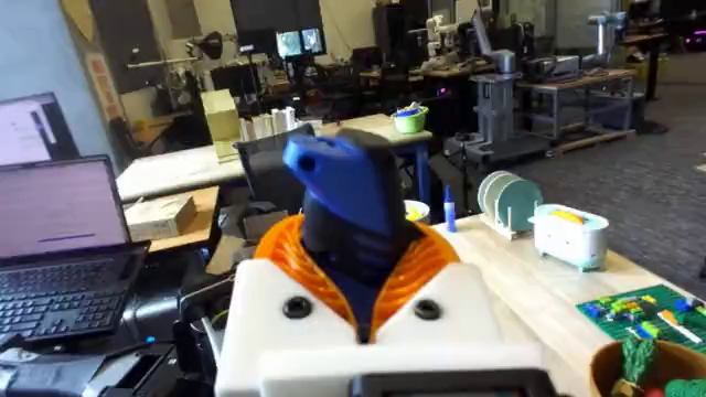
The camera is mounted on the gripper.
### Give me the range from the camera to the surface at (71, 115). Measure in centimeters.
about 297.5 centimeters

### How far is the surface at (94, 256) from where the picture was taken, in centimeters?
about 108.5 centimeters

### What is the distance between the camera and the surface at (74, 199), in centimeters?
about 106.1 centimeters

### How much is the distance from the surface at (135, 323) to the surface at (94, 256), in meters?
about 0.540 meters

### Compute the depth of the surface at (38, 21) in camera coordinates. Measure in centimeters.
about 277.3 centimeters

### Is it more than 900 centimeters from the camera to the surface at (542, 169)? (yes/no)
no

